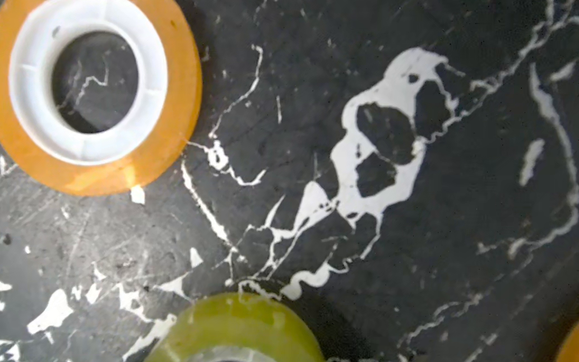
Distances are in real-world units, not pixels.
Q1. Give an estimate of the distance between the spot at (526,62) and the spot at (24,4).
A1. Just about 124mm.

Q2. Give an estimate of the distance between the spot at (309,329) and the spot at (449,291).
A2. Just about 37mm.

Q3. Give an estimate of the distance between the spot at (522,59) and the spot at (503,24).
A3. Just about 9mm.

